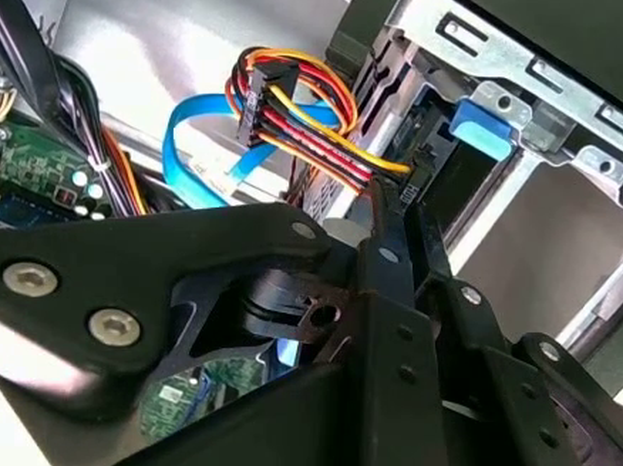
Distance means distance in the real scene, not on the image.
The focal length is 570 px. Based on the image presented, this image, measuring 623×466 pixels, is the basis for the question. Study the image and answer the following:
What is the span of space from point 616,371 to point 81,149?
22.1 centimetres

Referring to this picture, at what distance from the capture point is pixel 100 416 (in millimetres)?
72

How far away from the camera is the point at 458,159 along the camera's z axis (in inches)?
6.21

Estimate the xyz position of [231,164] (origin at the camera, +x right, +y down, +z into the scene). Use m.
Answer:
(-0.039, -0.033, 0.280)

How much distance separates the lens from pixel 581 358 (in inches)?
6.47

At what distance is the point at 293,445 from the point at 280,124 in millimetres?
106

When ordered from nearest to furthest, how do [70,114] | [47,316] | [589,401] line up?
[47,316], [589,401], [70,114]

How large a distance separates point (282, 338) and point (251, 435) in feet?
0.143

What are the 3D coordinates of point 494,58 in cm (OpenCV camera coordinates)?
(4.3, -4.1, 13.0)

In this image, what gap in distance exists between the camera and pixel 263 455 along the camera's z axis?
7.1cm

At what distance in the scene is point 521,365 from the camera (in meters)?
0.099

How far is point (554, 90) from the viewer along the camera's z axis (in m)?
0.133

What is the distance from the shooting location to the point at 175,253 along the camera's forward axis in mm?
92

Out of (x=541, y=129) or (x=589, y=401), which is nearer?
(x=589, y=401)

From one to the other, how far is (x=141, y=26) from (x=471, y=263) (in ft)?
0.678

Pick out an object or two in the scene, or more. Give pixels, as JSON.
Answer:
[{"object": "coloured power wires", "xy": [306, 115]}]

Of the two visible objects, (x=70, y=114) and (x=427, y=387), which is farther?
(x=70, y=114)

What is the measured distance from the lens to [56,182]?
31.0 centimetres
